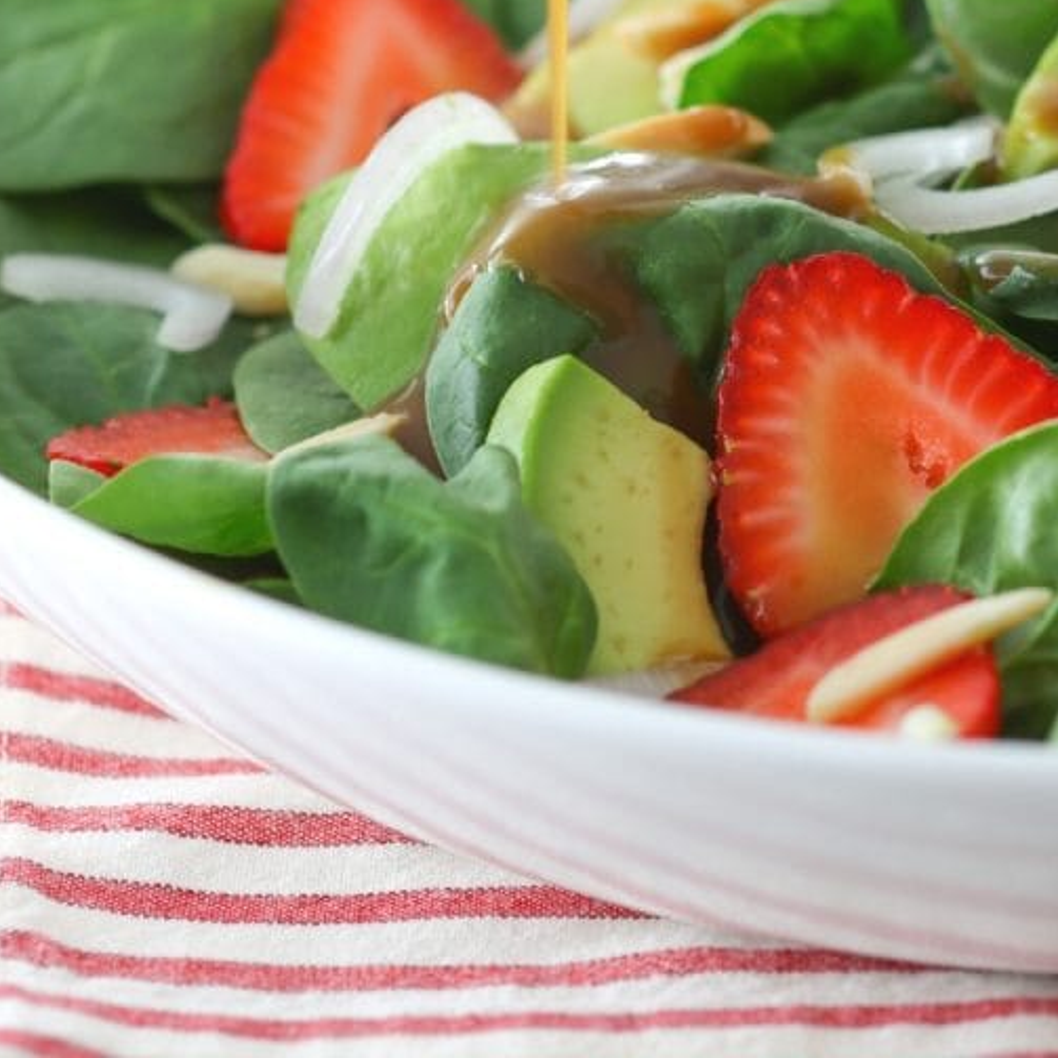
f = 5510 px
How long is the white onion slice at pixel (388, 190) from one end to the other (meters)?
0.024 m
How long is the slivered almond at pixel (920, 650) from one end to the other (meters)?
0.020 m
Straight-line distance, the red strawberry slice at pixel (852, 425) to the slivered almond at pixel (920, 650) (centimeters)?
2.6 cm
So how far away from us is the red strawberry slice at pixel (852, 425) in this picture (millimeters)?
425 mm
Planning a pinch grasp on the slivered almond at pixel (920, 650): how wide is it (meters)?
0.004 m
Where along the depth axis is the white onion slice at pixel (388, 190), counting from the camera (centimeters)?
45.7 cm
